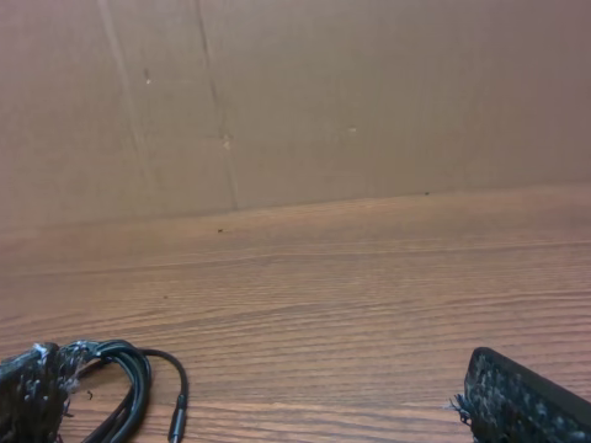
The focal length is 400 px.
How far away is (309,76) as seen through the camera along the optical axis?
562mm

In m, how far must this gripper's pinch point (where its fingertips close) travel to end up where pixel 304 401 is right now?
0.235

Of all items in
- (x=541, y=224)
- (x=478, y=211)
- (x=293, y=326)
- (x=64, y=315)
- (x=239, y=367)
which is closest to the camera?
(x=239, y=367)

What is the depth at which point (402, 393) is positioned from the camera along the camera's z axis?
0.993 ft

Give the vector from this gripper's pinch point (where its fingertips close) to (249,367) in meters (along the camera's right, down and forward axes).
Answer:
(-0.035, 0.092, 0.249)

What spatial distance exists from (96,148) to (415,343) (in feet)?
1.848

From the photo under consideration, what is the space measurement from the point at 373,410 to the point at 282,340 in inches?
4.20

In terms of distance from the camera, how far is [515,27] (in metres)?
0.516

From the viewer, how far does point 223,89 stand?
1.898 feet

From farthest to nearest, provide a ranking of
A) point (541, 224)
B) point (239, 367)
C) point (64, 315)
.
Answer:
point (541, 224)
point (64, 315)
point (239, 367)

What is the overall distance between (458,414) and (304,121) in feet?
1.404

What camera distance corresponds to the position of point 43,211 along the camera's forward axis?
0.696 metres

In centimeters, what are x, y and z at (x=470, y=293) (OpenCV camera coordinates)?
(16.9, 7.0, 39.5)

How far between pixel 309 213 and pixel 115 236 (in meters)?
0.314

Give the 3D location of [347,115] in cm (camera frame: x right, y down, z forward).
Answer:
(7.4, -15.3, 58.0)

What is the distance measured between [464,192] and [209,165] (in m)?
0.389

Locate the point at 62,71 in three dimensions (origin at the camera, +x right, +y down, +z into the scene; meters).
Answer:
(-0.357, -0.229, 0.587)

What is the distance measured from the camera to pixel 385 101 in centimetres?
56.8

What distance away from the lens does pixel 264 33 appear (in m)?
0.543

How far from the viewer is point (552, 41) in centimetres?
51.9

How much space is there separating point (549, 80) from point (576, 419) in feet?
1.956

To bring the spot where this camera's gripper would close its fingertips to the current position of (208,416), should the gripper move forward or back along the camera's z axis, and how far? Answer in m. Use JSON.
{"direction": "forward", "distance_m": 0.209}

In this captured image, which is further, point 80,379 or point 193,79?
point 193,79

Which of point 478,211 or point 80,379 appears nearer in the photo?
point 80,379

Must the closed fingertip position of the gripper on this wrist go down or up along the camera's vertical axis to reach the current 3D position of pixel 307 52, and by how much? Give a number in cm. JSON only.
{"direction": "up", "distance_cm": 26.7}

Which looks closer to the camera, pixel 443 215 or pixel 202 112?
pixel 443 215

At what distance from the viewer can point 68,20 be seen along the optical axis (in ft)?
1.818
